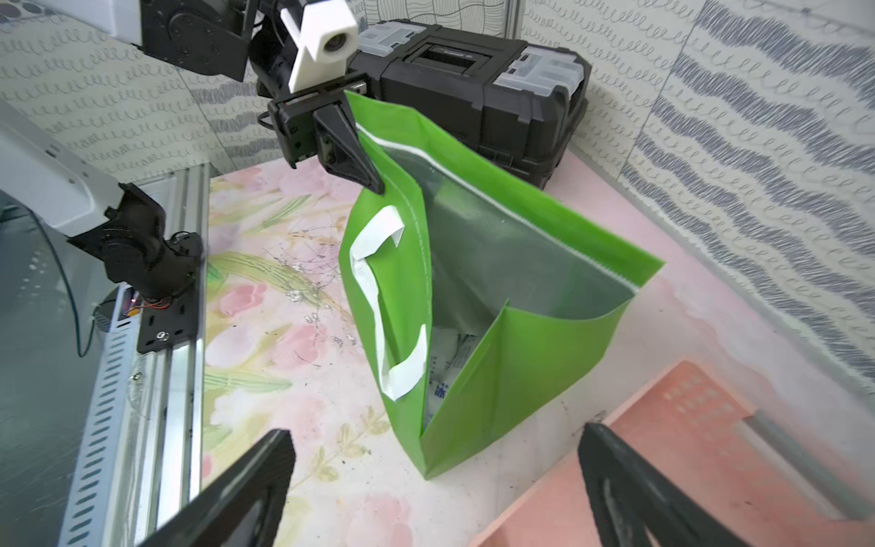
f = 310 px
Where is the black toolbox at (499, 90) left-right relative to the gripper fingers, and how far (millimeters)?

right by 86

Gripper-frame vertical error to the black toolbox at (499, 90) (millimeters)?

up by 103

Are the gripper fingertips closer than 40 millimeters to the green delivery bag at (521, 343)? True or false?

false

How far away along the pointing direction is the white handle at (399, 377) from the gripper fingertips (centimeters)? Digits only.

13.1

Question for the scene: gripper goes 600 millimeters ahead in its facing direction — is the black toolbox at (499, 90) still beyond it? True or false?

false

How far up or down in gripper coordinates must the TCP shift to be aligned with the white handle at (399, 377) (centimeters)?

down by 10.6

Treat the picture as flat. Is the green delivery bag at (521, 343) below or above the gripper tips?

above

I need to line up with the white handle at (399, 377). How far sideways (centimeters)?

left by 3.1

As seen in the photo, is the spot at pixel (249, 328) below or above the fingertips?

above

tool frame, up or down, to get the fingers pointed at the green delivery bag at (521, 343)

down

